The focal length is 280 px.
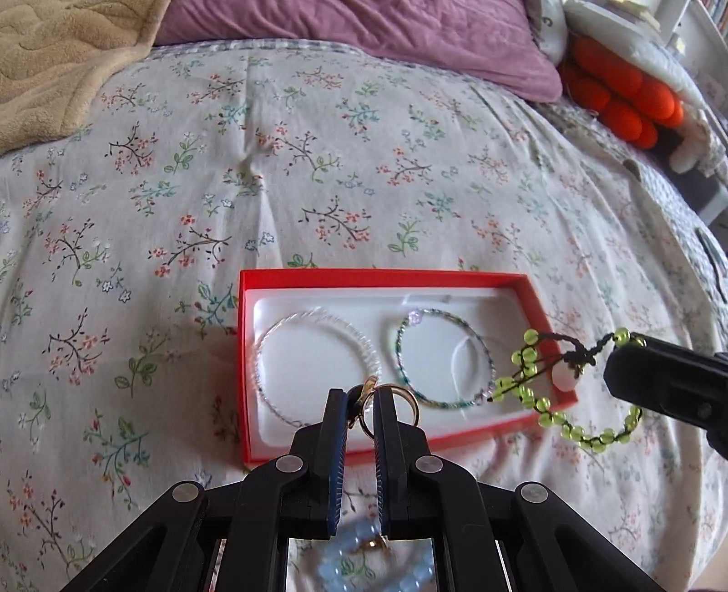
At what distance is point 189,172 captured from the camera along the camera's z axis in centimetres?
25.1

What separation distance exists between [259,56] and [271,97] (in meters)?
0.113

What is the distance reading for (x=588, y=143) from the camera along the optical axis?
466 mm

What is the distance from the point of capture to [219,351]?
0.598 feet

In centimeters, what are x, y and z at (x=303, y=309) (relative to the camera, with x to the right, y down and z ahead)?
(-3.2, 0.2, 17.3)

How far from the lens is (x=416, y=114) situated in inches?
13.02

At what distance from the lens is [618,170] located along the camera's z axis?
1.364 ft

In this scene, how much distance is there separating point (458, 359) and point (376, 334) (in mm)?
51

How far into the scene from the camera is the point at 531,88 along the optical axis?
1.729 ft

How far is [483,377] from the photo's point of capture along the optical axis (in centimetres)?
18.1

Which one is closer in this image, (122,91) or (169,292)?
(169,292)

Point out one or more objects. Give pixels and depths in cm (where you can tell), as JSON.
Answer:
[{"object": "green-blue bead bracelet", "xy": [478, 346]}, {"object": "pale blue bead bracelet", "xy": [364, 553]}, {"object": "clear bead bracelet", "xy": [360, 339]}, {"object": "lime-green bead bracelet", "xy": [564, 426]}, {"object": "red box", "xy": [455, 276], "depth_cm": 19.2}]

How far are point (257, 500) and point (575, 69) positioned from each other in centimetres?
100.6

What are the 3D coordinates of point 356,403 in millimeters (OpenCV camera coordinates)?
(-3, 36, 119)

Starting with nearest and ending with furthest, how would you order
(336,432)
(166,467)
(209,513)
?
(209,513) < (336,432) < (166,467)

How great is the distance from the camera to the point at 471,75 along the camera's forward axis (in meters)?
0.498

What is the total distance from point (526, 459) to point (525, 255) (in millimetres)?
189

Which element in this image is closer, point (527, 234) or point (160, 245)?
point (160, 245)
